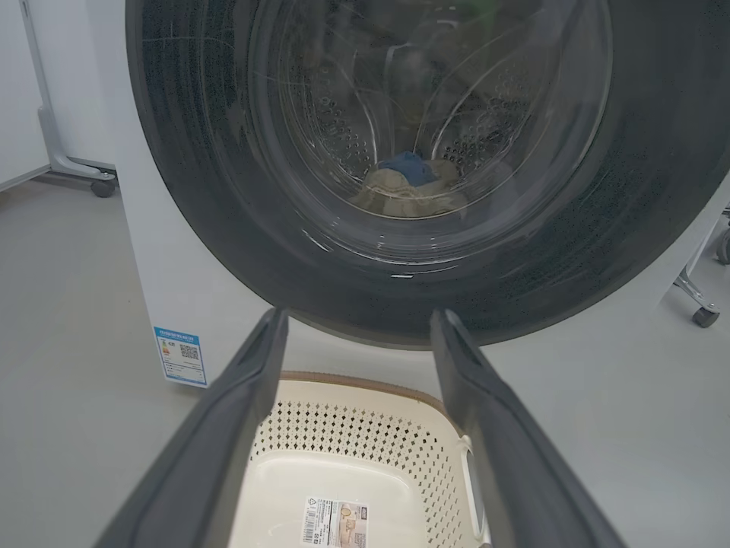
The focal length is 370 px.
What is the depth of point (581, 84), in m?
0.30
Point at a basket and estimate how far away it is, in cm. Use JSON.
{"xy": [356, 478], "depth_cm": 49.8}
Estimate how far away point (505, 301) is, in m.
0.36
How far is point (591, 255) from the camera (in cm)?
32.7
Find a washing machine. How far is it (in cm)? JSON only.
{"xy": [569, 149], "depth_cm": 32.3}
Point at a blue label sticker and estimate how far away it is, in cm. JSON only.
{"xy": [180, 352], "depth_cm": 52.0}
